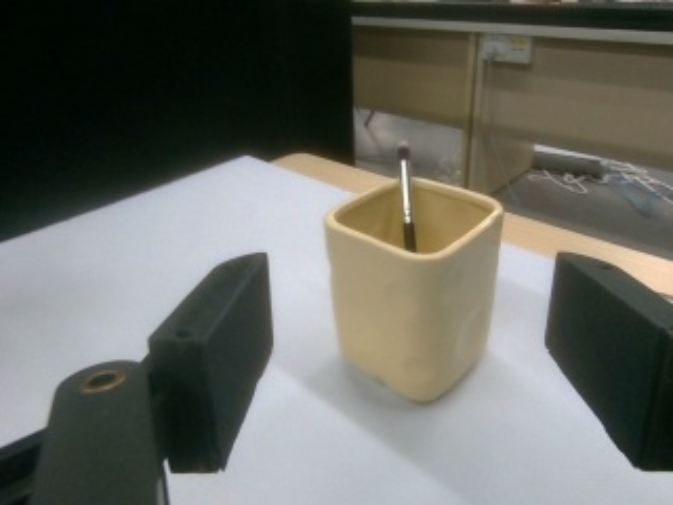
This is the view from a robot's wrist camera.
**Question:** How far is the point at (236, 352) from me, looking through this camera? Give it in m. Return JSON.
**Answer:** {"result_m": 0.08}

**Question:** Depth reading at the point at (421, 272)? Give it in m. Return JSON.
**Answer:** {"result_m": 0.22}

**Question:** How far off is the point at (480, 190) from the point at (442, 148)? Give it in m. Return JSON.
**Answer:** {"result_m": 0.71}

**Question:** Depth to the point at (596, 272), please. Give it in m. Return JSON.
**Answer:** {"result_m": 0.08}

